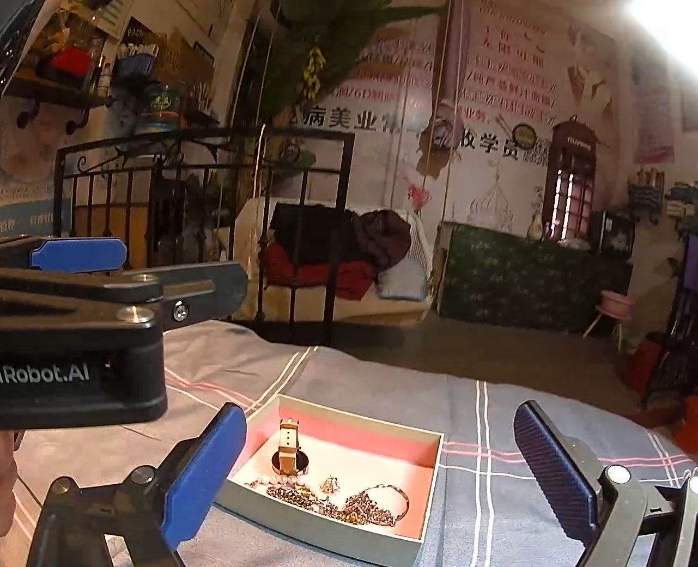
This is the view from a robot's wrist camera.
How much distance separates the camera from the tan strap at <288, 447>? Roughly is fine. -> about 11 inches
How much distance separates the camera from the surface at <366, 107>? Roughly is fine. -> about 102 inches
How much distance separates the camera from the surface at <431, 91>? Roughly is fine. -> about 100 inches
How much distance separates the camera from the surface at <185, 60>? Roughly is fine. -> about 67 inches
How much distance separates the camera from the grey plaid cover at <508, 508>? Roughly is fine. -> about 10 inches
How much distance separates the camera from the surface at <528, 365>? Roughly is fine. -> about 71 inches
